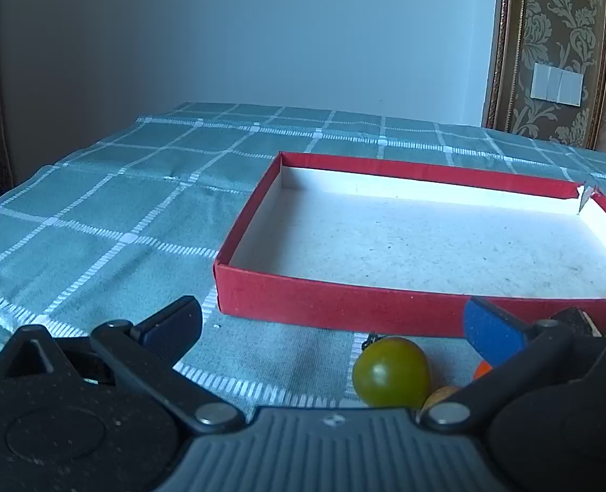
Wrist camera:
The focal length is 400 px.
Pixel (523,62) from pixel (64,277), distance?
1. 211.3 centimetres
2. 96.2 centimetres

2

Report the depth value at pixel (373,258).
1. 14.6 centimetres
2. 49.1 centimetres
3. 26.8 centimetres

3

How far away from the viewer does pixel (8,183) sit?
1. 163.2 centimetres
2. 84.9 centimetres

2

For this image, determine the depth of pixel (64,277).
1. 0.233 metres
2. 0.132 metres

1

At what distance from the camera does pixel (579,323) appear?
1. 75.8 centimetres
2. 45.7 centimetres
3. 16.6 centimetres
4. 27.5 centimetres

3

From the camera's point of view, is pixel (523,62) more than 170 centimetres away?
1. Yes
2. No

2

